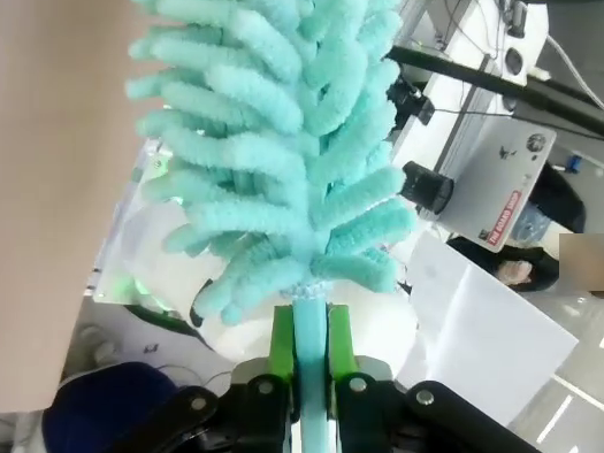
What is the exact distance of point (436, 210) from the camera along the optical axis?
2.868 feet

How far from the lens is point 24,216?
31.3cm

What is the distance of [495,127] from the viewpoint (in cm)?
106.9

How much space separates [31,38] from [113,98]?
0.099 meters

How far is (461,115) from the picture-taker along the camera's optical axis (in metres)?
0.969

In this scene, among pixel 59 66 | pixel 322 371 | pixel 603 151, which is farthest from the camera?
pixel 603 151

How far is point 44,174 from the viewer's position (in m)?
0.314

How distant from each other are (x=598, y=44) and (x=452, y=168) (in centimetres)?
317.4

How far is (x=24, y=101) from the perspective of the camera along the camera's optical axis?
0.272 meters

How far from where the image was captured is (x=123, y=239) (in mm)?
526

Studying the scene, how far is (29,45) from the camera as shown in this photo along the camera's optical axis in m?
0.253

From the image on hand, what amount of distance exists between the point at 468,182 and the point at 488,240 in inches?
7.32

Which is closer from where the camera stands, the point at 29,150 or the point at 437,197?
the point at 29,150

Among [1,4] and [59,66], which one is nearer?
[1,4]

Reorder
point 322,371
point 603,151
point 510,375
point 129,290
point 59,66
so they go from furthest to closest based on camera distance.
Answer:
1. point 603,151
2. point 510,375
3. point 129,290
4. point 59,66
5. point 322,371

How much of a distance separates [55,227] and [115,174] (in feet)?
0.255

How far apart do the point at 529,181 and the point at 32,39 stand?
1035 mm

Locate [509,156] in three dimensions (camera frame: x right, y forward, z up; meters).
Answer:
(0.545, 1.000, 0.184)

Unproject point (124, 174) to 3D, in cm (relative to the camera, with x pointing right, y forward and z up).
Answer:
(-17.4, 38.4, 5.2)

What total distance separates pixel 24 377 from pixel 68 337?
0.072 metres

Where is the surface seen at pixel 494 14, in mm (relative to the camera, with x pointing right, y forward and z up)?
(474, 867, 526)

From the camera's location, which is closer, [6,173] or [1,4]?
[1,4]

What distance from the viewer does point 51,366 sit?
391 millimetres
